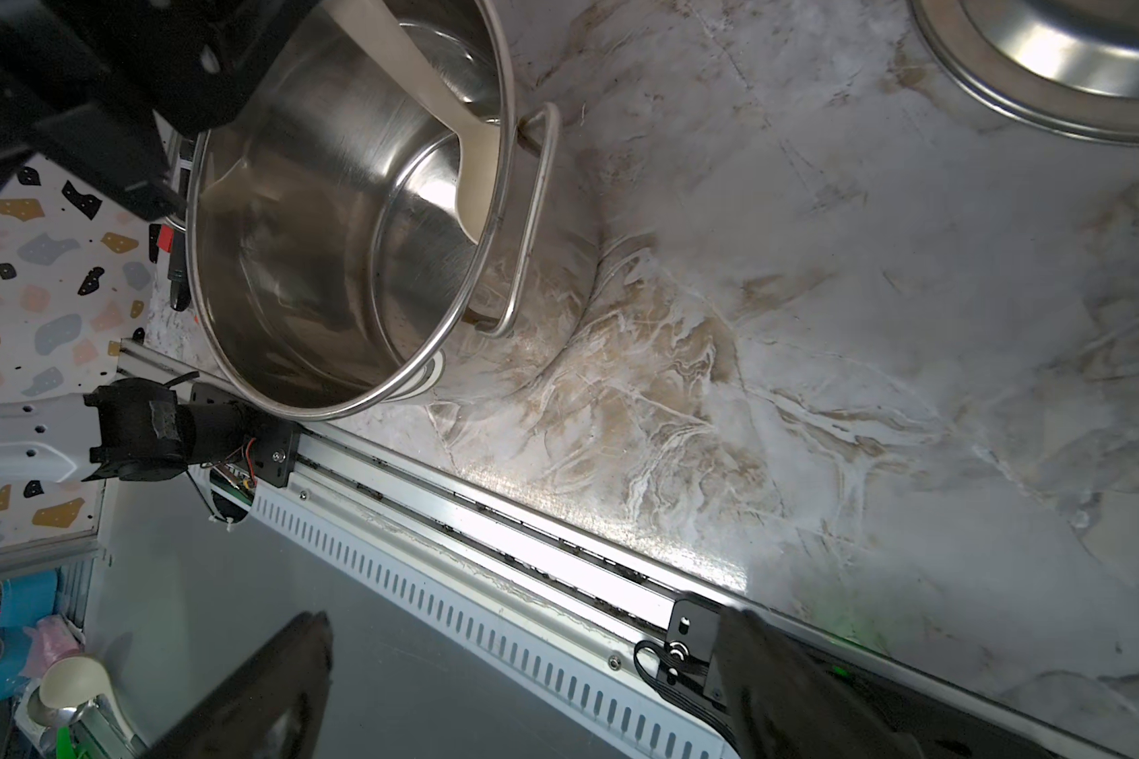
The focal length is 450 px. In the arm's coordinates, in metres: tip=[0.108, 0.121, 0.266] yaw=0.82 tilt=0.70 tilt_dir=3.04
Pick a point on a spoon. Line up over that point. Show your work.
Spoon: pixel (355, 6)
Spot straight below the gripper: (692, 479)
Gap right in the picture ~ -0.078 m
Gap up in the picture ~ 0.175 m
Picture right, in the arm's axes = (cos(yaw), sin(yaw)) = (cos(0.82), sin(0.82)) = (0.682, 0.731)
Picture up, in the arm's axes = (-sin(yaw), cos(yaw)) = (-0.731, 0.682)
Move = gap right * picture right + gap up * picture up = -0.078 * (0.682, 0.731) + 0.175 * (-0.731, 0.682) = (-0.181, 0.062) m
Target = tip + move = (0.108, 0.121) + (-0.181, 0.062) = (-0.073, 0.183) m
Distance to move = sqrt((-0.181)**2 + 0.062**2) = 0.191 m
Already lined up (within 0.02 m)? 0.191 >= 0.02, so no
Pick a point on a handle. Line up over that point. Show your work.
Handle: pixel (494, 329)
Spot straight below the gripper: (692, 479)
Gap right in the picture ~ -0.064 m
Gap up in the picture ~ 0.079 m
Picture right, in the arm's axes = (cos(yaw), sin(yaw)) = (cos(0.82), sin(0.82)) = (0.682, 0.731)
Picture up, in the arm's axes = (-sin(yaw), cos(yaw)) = (-0.731, 0.682)
Move = gap right * picture right + gap up * picture up = -0.064 * (0.682, 0.731) + 0.079 * (-0.731, 0.682) = (-0.101, 0.007) m
Target = tip + move = (0.108, 0.121) + (-0.101, 0.007) = (0.007, 0.128) m
Distance to move = sqrt((-0.101)**2 + 0.007**2) = 0.101 m
Already lined up (within 0.02 m)? 0.101 >= 0.02, so no
